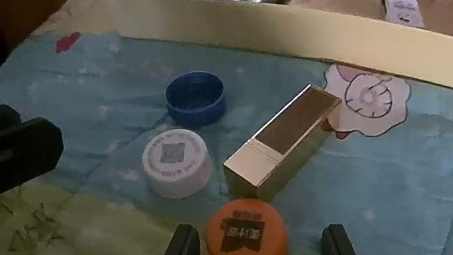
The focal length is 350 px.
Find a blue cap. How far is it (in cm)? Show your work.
Location: (195, 97)
Edge pixels: (166, 104), (224, 96)
Span in pixels = √((224 − 166)² + (104 − 96)²) = 59 px
Physical span ≈ 2.9 cm
Distance = focal length × physical span ÷ span in pixels = 350 × 2.9 ÷ 59 = 17.2 cm
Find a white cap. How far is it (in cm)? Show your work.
Location: (178, 162)
Edge pixels: (145, 177), (208, 150)
Span in pixels = √((208 − 145)² + (177 − 150)²) = 69 px
Physical span ≈ 2.8 cm
Distance = focal length × physical span ÷ span in pixels = 350 × 2.8 ÷ 69 = 14.2 cm
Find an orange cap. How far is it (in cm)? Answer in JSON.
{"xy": [246, 236], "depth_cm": 11.8}
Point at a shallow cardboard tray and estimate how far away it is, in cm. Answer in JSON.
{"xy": [327, 36], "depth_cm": 18.1}
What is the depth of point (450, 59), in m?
0.165
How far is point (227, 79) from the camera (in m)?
0.187
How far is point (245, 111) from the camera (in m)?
0.172
